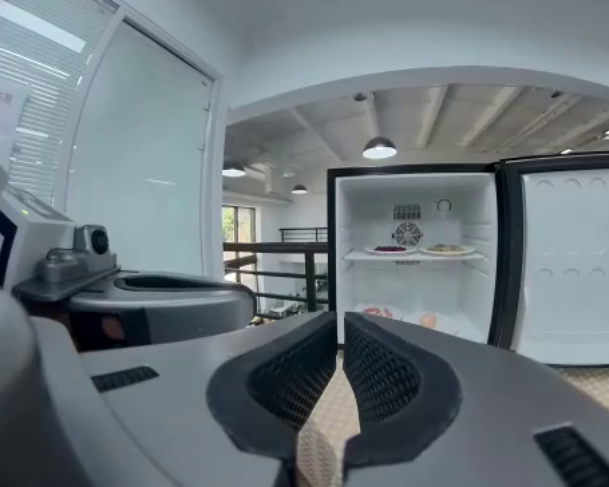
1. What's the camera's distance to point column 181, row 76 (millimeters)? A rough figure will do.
1120 millimeters
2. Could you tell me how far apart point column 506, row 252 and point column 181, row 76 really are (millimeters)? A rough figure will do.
2001 millimeters
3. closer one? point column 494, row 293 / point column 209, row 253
Point column 494, row 293
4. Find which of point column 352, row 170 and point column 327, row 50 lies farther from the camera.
Point column 327, row 50
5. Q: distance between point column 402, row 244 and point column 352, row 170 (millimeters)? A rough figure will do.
305 millimeters
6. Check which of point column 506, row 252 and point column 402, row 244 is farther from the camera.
Point column 402, row 244
